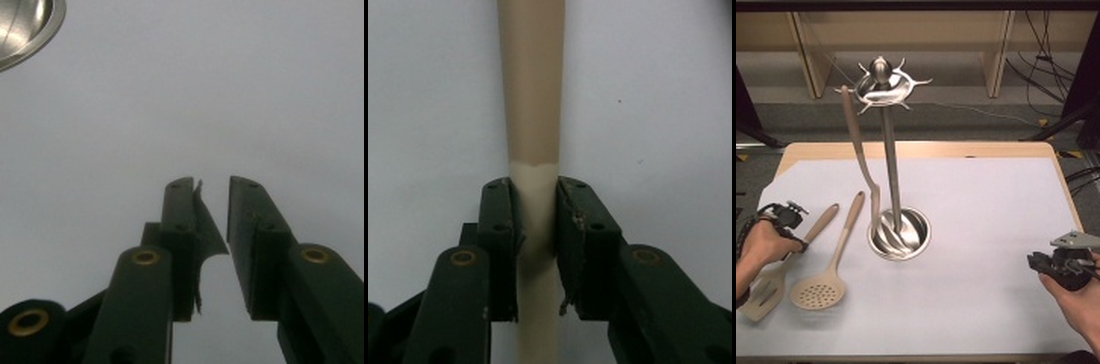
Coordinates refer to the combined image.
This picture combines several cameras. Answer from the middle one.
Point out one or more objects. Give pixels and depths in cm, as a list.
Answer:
- spatula handle (532, 114): 8.8 cm

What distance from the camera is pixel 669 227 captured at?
0.130 metres

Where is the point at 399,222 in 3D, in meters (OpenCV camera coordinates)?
(-0.056, 0.015, 0.116)

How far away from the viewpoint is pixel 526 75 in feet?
0.279

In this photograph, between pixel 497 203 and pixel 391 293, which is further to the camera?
pixel 391 293

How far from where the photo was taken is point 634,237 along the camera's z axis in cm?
13.0

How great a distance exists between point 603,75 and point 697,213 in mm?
63

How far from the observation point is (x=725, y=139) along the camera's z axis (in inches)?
5.15

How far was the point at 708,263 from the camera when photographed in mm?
133

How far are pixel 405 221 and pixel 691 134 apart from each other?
4.38 inches

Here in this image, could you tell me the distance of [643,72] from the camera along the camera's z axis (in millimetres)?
126

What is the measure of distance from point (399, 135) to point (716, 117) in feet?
0.385

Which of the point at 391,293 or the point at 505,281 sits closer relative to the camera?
the point at 505,281

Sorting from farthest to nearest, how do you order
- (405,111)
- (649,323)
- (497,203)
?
(405,111) > (497,203) > (649,323)

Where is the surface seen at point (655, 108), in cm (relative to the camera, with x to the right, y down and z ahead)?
(3.8, -2.7, 12.8)

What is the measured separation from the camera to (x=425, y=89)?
11.6cm

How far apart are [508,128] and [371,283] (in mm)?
80

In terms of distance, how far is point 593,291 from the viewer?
0.257 feet
